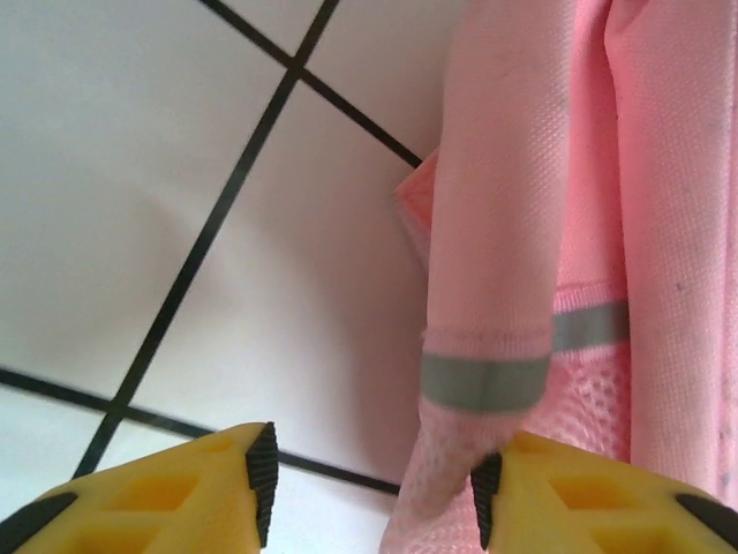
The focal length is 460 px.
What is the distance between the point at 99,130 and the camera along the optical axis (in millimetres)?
104

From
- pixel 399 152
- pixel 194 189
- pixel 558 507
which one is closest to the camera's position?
pixel 558 507

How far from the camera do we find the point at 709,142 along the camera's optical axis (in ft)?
0.296

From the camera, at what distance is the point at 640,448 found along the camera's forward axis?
97 millimetres

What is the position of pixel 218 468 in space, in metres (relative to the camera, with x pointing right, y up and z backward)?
(-0.023, -0.030, -0.071)

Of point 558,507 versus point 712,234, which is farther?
point 712,234

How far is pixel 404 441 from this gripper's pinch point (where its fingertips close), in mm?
65

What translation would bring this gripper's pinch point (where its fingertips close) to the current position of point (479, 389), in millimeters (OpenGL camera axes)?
(17, 16, 18)

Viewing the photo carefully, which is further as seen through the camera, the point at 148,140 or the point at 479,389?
the point at 148,140

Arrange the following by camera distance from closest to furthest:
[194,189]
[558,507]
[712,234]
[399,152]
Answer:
[558,507]
[712,234]
[194,189]
[399,152]

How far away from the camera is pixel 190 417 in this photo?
0.118 meters

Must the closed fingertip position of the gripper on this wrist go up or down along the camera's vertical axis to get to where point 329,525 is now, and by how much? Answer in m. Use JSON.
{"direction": "down", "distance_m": 0.043}

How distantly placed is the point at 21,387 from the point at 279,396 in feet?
0.199

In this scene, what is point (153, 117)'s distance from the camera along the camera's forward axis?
10.9cm

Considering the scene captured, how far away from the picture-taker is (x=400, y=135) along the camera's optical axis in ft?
0.476

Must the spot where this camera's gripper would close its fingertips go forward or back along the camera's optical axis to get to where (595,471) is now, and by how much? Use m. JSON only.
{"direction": "back", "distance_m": 0.023}

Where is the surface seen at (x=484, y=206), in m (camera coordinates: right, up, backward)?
(0.020, 0.013, -0.078)

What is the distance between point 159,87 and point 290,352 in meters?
0.076

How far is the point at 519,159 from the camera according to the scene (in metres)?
0.076

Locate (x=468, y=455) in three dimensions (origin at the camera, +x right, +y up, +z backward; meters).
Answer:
(0.018, -0.030, -0.078)

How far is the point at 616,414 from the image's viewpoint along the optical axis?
0.102 metres

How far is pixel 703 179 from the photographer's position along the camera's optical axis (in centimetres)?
9.1

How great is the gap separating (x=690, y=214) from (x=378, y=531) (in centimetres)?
13.1

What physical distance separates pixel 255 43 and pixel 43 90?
0.167ft

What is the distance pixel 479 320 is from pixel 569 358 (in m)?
0.039

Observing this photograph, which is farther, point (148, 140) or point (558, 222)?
point (148, 140)

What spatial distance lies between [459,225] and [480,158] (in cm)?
1.2
